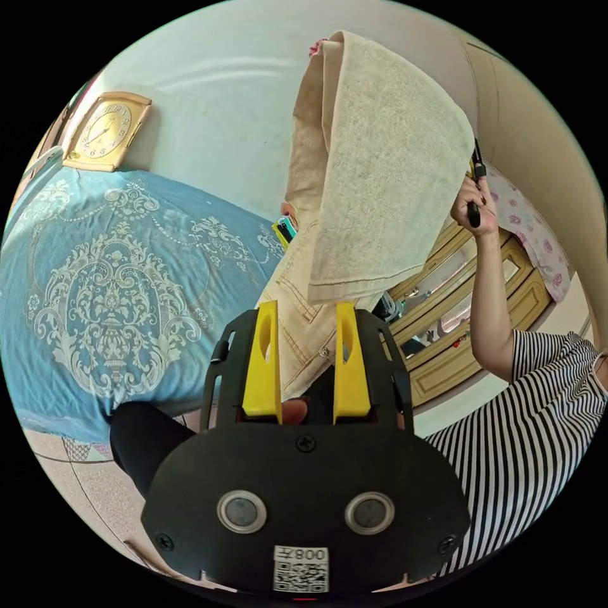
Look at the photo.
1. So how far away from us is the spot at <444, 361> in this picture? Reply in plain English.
144.8 centimeters.
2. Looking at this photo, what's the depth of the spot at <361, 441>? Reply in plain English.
About 4.7 centimeters.
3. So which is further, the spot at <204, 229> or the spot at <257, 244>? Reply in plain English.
That's the spot at <257, 244>.
